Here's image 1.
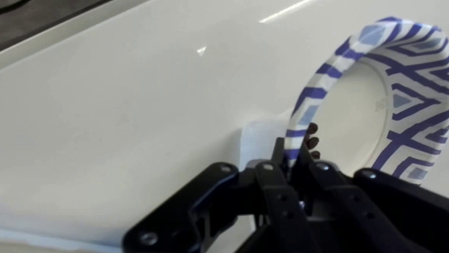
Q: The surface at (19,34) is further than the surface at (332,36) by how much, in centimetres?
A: ~68.0 centimetres
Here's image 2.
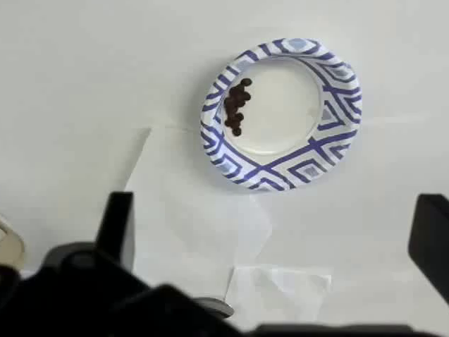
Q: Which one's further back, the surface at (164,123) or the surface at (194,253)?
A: The surface at (194,253)
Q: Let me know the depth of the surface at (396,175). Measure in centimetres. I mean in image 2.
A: ~58.1 centimetres
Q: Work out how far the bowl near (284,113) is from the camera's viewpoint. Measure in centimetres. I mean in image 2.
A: ~51.4 centimetres
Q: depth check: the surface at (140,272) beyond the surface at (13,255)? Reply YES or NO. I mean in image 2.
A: YES
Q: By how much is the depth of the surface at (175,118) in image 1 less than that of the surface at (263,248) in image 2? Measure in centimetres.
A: 32.2 centimetres
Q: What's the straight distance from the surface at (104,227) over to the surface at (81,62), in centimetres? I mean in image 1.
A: ~17.1 centimetres
